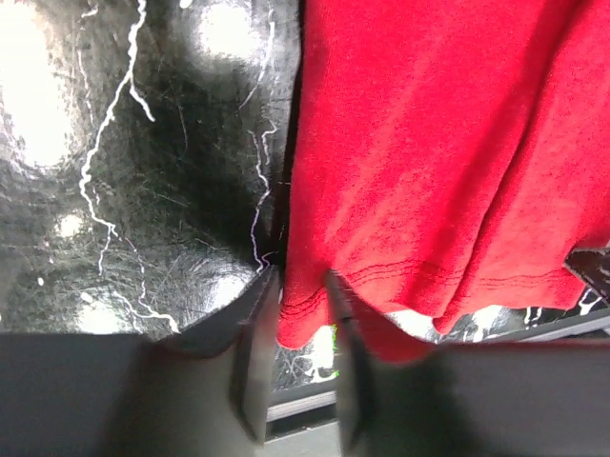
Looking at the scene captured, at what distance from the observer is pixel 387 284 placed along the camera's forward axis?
17.1 centimetres

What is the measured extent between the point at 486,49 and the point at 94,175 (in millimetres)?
138

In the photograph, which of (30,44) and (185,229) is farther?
(185,229)

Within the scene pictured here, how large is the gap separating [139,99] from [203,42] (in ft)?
0.080

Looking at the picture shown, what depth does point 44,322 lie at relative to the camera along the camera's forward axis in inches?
5.13

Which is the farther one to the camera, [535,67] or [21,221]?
[535,67]

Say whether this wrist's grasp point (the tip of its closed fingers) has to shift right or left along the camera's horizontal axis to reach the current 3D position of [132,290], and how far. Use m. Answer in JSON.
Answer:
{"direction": "left", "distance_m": 0.062}

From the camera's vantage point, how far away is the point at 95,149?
0.353ft

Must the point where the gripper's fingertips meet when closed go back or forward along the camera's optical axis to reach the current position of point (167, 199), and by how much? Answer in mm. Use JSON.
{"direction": "back", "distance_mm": 26}

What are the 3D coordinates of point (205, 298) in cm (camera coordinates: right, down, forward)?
(-4.1, 2.7, 14.9)

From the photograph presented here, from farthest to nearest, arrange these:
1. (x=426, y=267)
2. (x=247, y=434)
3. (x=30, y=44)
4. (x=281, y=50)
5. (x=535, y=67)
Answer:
(x=426, y=267) > (x=535, y=67) > (x=281, y=50) > (x=30, y=44) > (x=247, y=434)

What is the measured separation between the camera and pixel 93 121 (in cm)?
10.4

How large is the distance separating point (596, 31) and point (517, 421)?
16.1cm

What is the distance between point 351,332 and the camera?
0.085 m

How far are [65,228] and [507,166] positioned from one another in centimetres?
16.5

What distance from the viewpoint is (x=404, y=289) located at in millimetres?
176

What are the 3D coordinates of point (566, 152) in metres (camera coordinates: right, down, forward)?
(0.116, -0.035, 0.164)

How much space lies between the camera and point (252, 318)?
0.304ft

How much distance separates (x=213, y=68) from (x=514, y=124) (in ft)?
0.378

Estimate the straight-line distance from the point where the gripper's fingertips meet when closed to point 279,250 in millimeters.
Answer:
15

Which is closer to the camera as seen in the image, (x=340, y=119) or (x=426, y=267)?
(x=340, y=119)

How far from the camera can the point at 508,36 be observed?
0.430 feet

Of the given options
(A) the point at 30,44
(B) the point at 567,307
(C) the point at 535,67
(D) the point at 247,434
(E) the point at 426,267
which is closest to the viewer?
(D) the point at 247,434

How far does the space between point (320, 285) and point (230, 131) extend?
7.0cm

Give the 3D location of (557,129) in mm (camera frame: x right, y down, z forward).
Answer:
(105, -43, 154)

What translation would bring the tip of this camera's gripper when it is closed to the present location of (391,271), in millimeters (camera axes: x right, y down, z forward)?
(40, -1, 19)

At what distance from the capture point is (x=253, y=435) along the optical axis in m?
0.069
